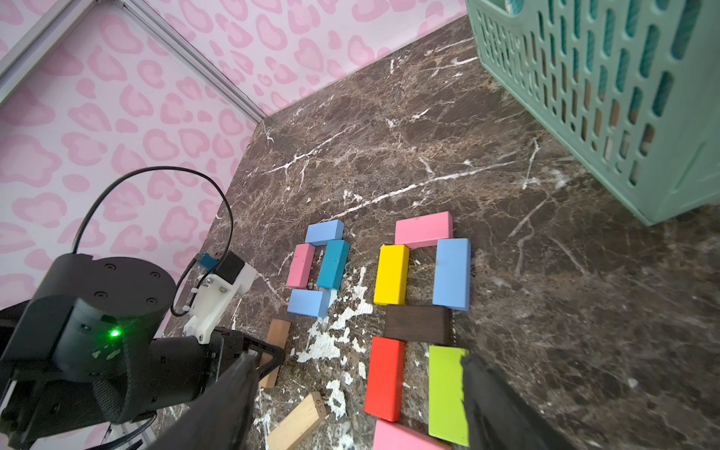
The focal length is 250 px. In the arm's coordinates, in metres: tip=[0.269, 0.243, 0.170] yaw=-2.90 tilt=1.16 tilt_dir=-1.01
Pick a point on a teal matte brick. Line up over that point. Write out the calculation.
Teal matte brick: at (338, 247)
Spot straight below the gripper: (474, 391)
Error right in the picture ≈ -0.129 m
Error up in the picture ≈ 0.152 m
Picture right, in the arm's axes = (cos(yaw), sin(yaw)) = (cos(-2.90), sin(-2.90)) = (-0.971, -0.239)
Picture up, in the arm's axes = (-sin(yaw), cos(yaw)) = (0.239, -0.971)
Move = error right × picture right + error up × picture up = -0.129 × (-0.971, -0.239) + 0.152 × (0.239, -0.971) = (0.162, -0.117) m
New position = tip + move = (0.269, 0.243) + (0.162, -0.117) = (0.431, 0.126) m
Length of the move = √(0.162² + (-0.117)²) = 0.200 m
Lined up before the move (within 0.02 m)? 0.200 ≥ 0.02, so no
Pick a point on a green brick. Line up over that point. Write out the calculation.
Green brick: at (448, 422)
Spot straight below the gripper: (474, 391)
Error right in the picture ≈ -0.019 m
Error up in the picture ≈ -0.020 m
Picture right, in the arm's axes = (cos(yaw), sin(yaw)) = (cos(-2.90), sin(-2.90)) = (-0.971, -0.239)
Picture up, in the arm's axes = (-sin(yaw), cos(yaw)) = (0.239, -0.971)
Move = error right × picture right + error up × picture up = -0.019 × (-0.971, -0.239) + (-0.020) × (0.239, -0.971) = (0.014, 0.024) m
New position = tip + move = (0.269, 0.243) + (0.014, 0.024) = (0.283, 0.267) m
Length of the move = √(0.014² + 0.024²) = 0.028 m
Lined up before the move (within 0.02 m)? 0.028 ≥ 0.02, so no
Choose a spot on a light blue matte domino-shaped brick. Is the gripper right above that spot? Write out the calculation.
Light blue matte domino-shaped brick: at (451, 291)
Spot straight below the gripper: (474, 391)
Error right in the picture ≈ 0.002 m
Error up in the picture ≈ 0.071 m
Picture right, in the arm's axes = (cos(yaw), sin(yaw)) = (cos(-2.90), sin(-2.90)) = (-0.971, -0.239)
Picture up, in the arm's axes = (-sin(yaw), cos(yaw)) = (0.239, -0.971)
Move = error right × picture right + error up × picture up = 0.002 × (-0.971, -0.239) + 0.071 × (0.239, -0.971) = (0.015, -0.069) m
New position = tip + move = (0.269, 0.243) + (0.015, -0.069) = (0.284, 0.174) m
Length of the move = √(0.015² + (-0.069)²) = 0.071 m
Lined up (within 0.02 m)? 0.071 ≥ 0.02, so no
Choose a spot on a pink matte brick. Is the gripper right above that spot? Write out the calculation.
Pink matte brick: at (418, 231)
Spot straight below the gripper: (474, 391)
Error right in the picture ≈ -0.019 m
Error up in the picture ≈ 0.136 m
Picture right, in the arm's axes = (cos(yaw), sin(yaw)) = (cos(-2.90), sin(-2.90)) = (-0.971, -0.239)
Picture up, in the arm's axes = (-sin(yaw), cos(yaw)) = (0.239, -0.971)
Move = error right × picture right + error up × picture up = -0.019 × (-0.971, -0.239) + 0.136 × (0.239, -0.971) = (0.051, -0.128) m
New position = tip + move = (0.269, 0.243) + (0.051, -0.128) = (0.320, 0.115) m
Length of the move = √(0.051² + (-0.128)²) = 0.138 m
Lined up (within 0.02 m)? 0.138 ≥ 0.02, so no
